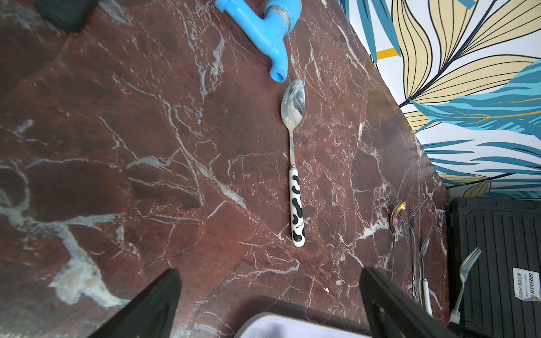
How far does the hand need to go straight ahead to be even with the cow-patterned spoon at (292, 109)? Approx. 16.4 cm
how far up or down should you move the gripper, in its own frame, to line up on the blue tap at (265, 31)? Up: 11.8 cm
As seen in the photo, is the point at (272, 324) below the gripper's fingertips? Yes
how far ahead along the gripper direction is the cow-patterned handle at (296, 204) Approx. 11.3 cm
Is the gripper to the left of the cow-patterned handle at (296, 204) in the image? Yes
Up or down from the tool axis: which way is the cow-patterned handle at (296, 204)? Down
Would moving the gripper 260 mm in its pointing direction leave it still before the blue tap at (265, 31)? No
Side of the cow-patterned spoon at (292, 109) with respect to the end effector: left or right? Right
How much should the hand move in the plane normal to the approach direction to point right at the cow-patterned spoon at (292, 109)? Right: 2.6 cm and up: 4.5 cm
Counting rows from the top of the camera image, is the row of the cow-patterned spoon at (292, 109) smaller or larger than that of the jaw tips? Smaller
